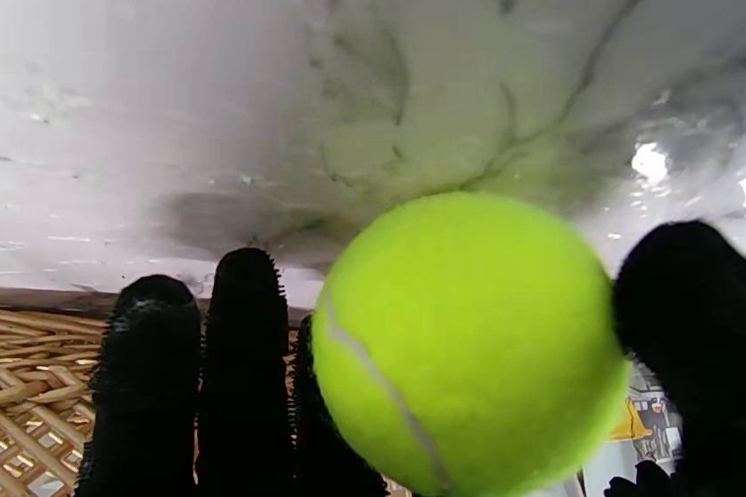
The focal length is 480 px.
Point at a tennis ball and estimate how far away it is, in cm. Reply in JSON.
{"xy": [474, 367], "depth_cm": 7.3}
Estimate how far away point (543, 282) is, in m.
0.075
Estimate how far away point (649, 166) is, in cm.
10.2
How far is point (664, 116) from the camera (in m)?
0.084
